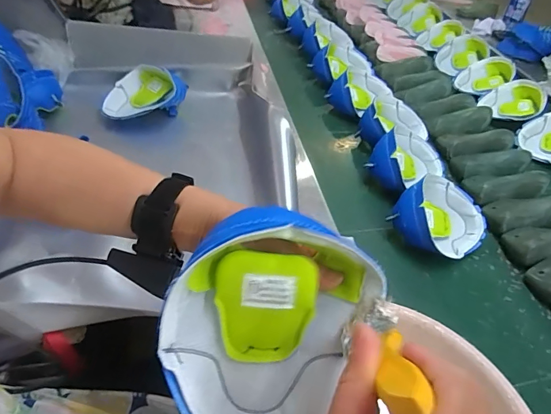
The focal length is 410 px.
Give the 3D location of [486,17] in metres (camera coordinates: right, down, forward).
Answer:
(0.801, -0.713, 1.530)

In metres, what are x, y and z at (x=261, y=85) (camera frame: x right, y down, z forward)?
(-0.026, -0.244, 0.848)

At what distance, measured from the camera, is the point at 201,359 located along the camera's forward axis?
0.280 meters

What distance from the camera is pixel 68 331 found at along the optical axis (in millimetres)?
495

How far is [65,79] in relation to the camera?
921 millimetres

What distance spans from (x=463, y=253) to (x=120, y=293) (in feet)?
1.794

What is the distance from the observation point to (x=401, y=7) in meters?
1.589

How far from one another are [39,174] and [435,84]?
3.324 ft

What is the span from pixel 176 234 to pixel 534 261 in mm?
617

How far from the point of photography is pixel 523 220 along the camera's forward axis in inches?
28.55

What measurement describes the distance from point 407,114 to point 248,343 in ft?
2.635

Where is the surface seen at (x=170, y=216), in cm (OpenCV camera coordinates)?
(-8.6, 0.9, 35.2)

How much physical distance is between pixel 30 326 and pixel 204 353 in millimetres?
288

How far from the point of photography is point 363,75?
1.062 metres

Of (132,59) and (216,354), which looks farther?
(132,59)

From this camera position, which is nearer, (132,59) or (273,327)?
(273,327)

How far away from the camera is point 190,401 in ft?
0.869

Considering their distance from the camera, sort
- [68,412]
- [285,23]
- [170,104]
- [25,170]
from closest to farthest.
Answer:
[25,170]
[68,412]
[170,104]
[285,23]

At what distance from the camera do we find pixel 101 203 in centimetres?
36.8

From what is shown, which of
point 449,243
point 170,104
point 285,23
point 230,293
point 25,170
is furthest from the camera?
point 285,23

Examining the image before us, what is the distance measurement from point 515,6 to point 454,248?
1289 mm

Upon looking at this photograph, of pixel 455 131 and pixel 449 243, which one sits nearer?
pixel 449 243

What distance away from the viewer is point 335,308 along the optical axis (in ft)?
0.961
